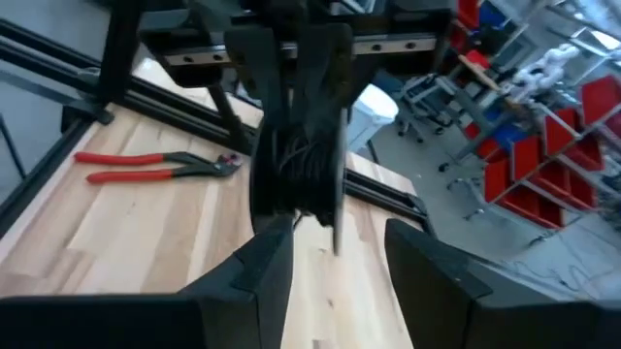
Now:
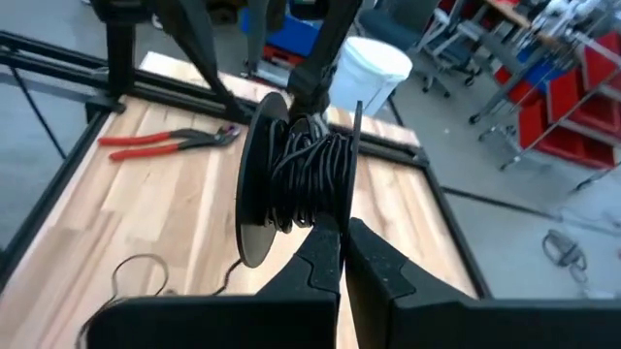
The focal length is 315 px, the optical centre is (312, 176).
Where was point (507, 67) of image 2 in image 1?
[477, 123]
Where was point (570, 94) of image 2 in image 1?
[531, 157]
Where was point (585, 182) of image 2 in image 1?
[537, 239]
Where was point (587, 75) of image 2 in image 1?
[547, 142]
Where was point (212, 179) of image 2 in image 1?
[208, 217]
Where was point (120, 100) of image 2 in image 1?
[107, 108]
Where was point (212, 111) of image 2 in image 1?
[213, 135]
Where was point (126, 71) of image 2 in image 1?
[121, 76]
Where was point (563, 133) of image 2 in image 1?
[521, 191]
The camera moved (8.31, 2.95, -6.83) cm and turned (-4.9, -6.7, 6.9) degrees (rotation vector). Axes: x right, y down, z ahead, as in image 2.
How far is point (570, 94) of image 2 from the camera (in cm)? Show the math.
In image 1: (531, 157)
Lens distortion: small
Without the rotation = (531, 157) rotated by (4.9, 6.7, -6.9) degrees = (588, 95)
Shift in x = 588 - 570 = 18 px
Pixels from centre = 588 - 312 = 276 px
Depth = (focal length * move right - pixels from centre * move ahead) / shift = (315 * 8.31 - 276 * (-6.83)) / 18 = (2617.65 - (-1885.08)) / 18 = 4502.73 / 18 = 250.2 cm
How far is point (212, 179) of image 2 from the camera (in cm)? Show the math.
In image 1: (208, 217)
Lens distortion: small
Without the rotation = (208, 217) rotated by (4.9, 6.7, -6.9) degrees = (252, 199)
Shift in x = 252 - 212 = 40 px
Pixels from centre = 252 - 312 = -60 px
Depth = (focal length * move right - pixels from centre * move ahead) / shift = (315 * 8.31 - (-60) * (-6.83)) / 40 = (2617.65 - 409.8) / 40 = 2207.85 / 40 = 55.2 cm
